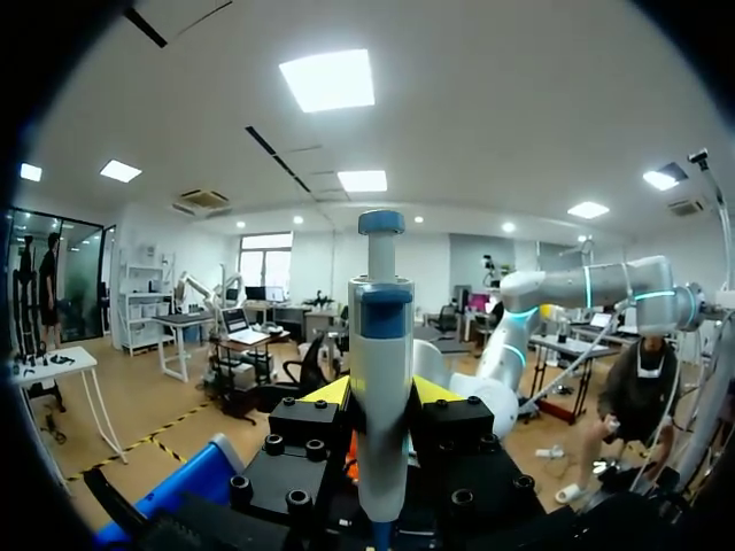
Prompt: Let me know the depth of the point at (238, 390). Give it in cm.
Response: 206.2 centimeters or so.

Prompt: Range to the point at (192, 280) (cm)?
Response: Depth: 203.4 centimeters.

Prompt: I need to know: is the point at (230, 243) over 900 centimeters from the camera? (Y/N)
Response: N

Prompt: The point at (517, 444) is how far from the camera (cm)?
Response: 144.0 centimeters, roughly.

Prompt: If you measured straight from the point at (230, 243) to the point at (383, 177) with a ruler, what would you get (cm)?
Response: Straight line: 493.6 centimeters.

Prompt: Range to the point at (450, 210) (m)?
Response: That's 3.871 meters.

